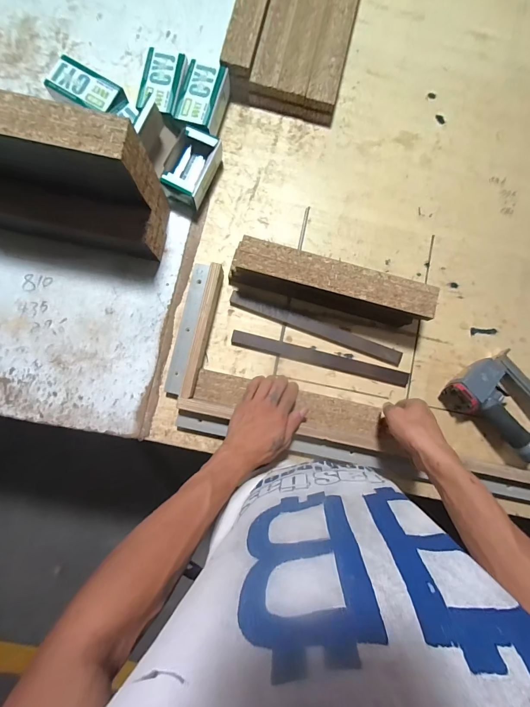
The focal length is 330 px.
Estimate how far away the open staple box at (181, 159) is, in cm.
53.7
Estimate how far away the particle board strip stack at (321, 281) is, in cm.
53.5
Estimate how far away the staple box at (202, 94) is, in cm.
55.7
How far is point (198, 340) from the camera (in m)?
0.528
